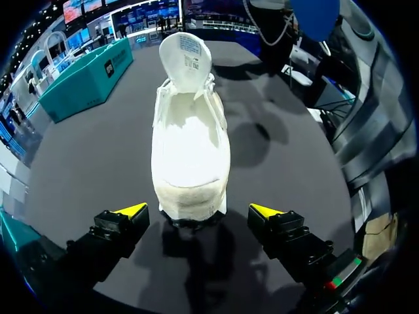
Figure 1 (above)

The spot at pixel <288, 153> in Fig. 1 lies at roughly 9.3 inches from the camera.
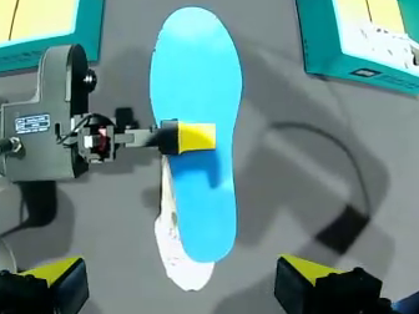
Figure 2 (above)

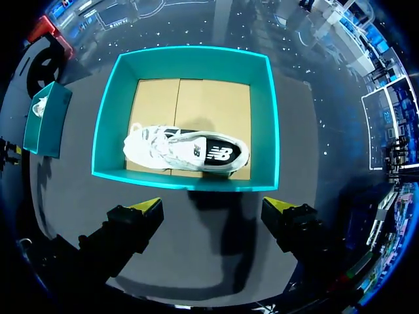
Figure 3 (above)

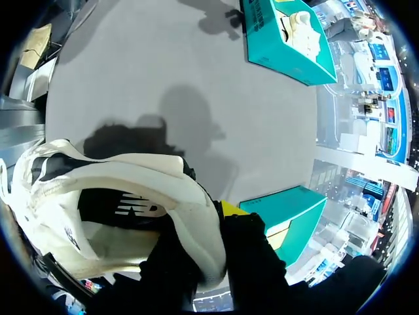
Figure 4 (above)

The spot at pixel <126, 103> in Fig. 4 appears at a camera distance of 10.1 inches.
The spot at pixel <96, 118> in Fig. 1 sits 11.0 inches from the camera.
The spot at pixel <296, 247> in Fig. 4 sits 16.8 inches from the camera.
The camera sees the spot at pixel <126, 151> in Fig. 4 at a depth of 10.8 inches.
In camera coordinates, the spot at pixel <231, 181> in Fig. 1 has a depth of 8.2 inches.
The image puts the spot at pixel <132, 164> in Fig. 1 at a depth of 8.6 inches.
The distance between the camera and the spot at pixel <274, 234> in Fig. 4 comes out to 18.9 inches.
